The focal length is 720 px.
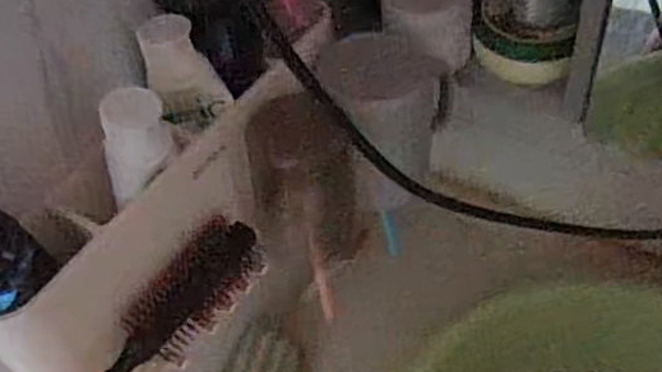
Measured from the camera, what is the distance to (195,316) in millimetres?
446

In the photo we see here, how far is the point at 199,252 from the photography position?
0.450 m

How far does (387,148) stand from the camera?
55.9cm

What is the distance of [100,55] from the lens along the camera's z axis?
16.22 inches

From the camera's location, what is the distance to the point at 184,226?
0.442 metres

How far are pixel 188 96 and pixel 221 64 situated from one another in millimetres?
27

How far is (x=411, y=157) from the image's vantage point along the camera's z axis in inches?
22.09

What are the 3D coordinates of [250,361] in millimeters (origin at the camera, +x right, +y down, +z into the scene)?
(-71, 160, 650)

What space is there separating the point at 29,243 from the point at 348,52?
10.37 inches

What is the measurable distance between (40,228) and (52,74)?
0.280 ft

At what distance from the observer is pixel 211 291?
45.4 cm

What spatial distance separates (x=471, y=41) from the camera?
54.0 centimetres

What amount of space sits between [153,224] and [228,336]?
252mm

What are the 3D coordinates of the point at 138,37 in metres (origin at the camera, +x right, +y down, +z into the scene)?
(-0.104, -0.079, 0.417)

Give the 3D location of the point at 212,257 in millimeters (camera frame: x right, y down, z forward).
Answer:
(-72, 46, 455)

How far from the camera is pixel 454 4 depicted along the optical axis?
1.749 ft
